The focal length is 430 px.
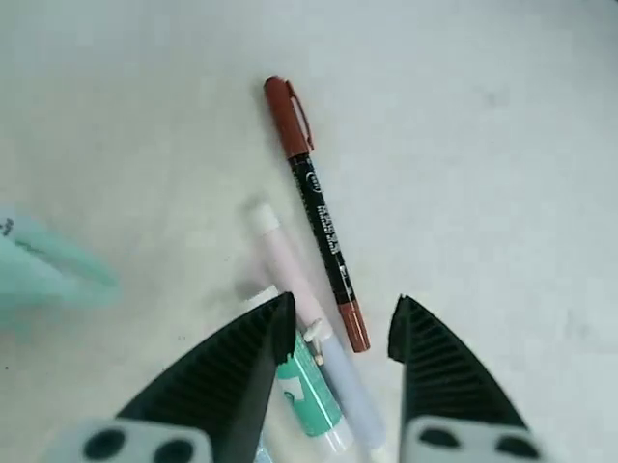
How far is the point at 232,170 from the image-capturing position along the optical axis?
0.720ft

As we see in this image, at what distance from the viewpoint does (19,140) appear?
8.07 inches

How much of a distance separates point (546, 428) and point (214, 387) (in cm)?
21.9

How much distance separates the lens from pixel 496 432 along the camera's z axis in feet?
0.254

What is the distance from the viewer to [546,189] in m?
0.246

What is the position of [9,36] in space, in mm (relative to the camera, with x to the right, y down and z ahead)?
(-150, -96, 210)

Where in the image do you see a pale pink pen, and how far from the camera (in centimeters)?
(291, 280), 21.8 centimeters

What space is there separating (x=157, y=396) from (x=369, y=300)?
151 mm

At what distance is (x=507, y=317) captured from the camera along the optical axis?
0.776ft

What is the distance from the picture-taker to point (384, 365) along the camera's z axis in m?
0.224

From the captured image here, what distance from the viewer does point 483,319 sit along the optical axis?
23.4 cm

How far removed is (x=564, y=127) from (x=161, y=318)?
24.2 cm

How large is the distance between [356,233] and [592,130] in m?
0.154

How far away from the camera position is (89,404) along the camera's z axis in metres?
0.198

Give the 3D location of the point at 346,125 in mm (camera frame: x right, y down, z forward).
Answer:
(15, -56, 232)
